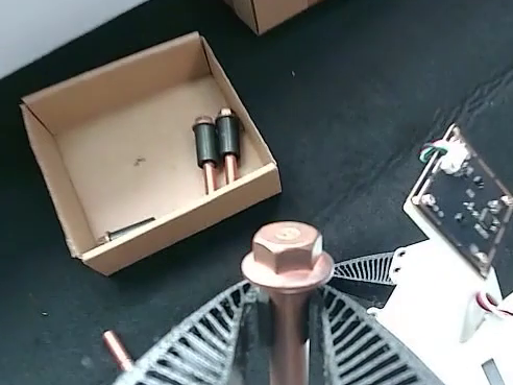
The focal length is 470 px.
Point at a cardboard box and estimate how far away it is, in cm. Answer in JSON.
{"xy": [110, 131], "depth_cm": 39.8}
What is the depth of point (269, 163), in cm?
35.6
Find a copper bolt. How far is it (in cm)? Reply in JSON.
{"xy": [117, 351], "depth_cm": 32.6}
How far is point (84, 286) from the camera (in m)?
0.35
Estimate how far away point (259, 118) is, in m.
0.42
